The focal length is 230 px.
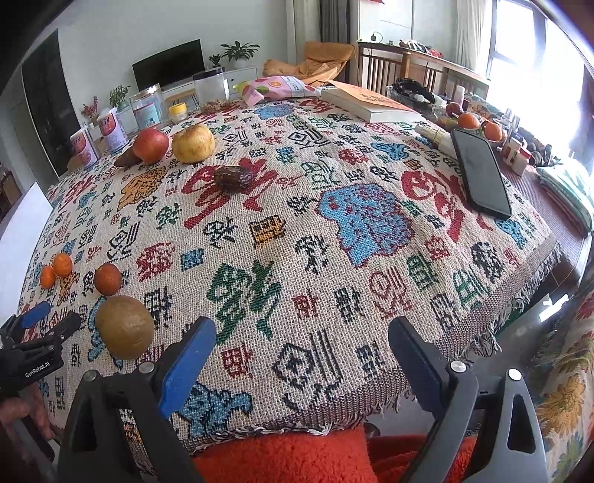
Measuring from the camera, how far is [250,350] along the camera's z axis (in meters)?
0.14

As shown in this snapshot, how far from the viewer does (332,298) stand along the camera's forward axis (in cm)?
16.5

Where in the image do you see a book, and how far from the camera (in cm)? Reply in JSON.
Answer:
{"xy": [371, 102], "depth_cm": 35.7}

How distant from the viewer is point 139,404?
0.151 ft

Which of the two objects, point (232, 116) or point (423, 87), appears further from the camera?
point (423, 87)

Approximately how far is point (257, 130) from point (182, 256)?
27.6 centimetres

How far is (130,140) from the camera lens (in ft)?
1.47

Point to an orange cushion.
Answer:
[290,455]

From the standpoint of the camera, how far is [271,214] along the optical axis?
222 mm

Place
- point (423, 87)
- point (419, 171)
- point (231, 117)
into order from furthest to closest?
point (423, 87) > point (231, 117) > point (419, 171)

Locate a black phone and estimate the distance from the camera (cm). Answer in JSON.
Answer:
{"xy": [479, 173], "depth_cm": 23.1}

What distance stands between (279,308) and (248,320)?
2.4 cm

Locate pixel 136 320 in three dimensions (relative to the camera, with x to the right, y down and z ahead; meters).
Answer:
(-0.114, 0.045, 0.124)

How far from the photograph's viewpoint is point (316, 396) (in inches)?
4.78

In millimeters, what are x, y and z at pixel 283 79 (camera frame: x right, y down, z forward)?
(-43, -453, 461)

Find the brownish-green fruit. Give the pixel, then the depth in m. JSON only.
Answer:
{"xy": [124, 327], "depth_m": 0.116}

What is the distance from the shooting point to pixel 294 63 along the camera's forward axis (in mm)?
2020

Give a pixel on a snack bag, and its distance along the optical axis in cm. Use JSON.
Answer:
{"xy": [278, 86], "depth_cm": 44.4}

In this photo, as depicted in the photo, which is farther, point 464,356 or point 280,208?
point 280,208

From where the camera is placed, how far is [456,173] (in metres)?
0.26

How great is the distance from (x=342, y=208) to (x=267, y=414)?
18.6cm

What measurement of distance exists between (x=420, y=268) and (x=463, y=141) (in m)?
0.26
